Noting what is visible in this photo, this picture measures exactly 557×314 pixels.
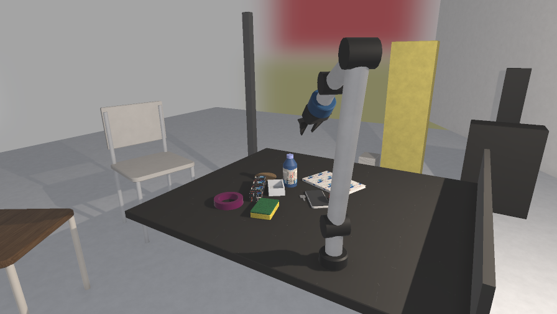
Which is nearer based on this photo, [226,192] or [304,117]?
[304,117]

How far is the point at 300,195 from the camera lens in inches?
50.63

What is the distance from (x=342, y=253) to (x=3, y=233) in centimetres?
144.4

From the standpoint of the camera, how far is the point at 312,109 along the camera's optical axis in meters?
0.912

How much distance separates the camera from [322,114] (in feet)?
2.984

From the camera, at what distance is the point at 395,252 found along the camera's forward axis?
0.918 m

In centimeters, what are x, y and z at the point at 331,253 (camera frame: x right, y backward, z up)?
(14.1, -84.6, -25.6)

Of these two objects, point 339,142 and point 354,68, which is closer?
point 354,68

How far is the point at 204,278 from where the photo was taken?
5.798 ft

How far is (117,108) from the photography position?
85.16 inches

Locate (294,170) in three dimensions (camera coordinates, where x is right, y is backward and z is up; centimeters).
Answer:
(7.0, -135.3, -5.7)

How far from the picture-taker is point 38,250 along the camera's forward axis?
2040mm

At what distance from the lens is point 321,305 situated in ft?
5.138

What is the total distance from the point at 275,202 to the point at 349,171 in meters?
0.490

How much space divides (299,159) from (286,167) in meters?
0.386

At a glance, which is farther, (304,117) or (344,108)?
(304,117)

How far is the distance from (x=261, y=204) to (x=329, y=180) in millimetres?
381
